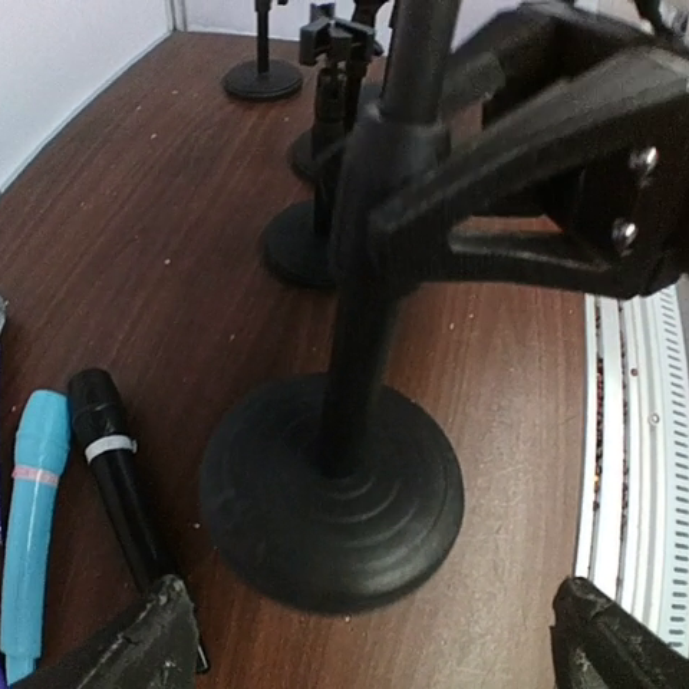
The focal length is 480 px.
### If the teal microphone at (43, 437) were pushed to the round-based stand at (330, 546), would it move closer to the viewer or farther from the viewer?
closer

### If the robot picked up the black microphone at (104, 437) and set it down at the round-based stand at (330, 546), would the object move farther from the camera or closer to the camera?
closer

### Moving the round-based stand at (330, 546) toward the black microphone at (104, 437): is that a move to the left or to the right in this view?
left

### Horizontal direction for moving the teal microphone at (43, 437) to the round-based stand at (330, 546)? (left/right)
right

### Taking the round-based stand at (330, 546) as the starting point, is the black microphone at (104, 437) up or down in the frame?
up

